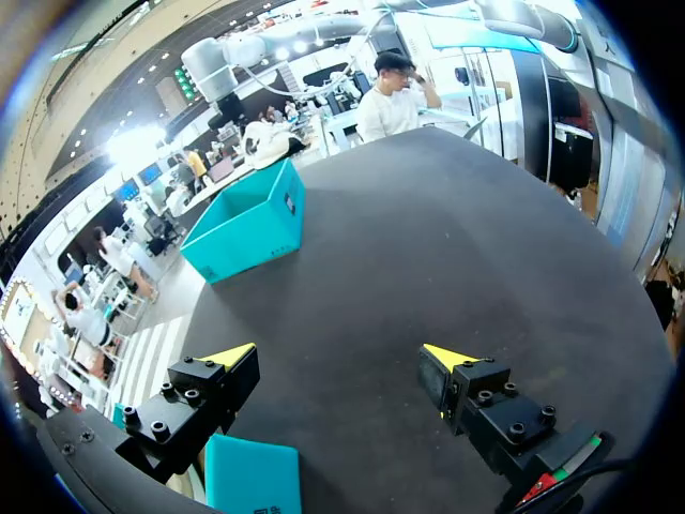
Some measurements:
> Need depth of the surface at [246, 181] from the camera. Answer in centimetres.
approx. 74.2 centimetres
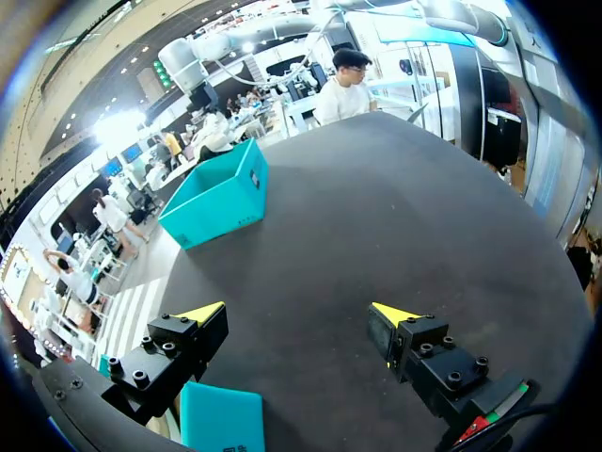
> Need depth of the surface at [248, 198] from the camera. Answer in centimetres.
approx. 47.4 centimetres
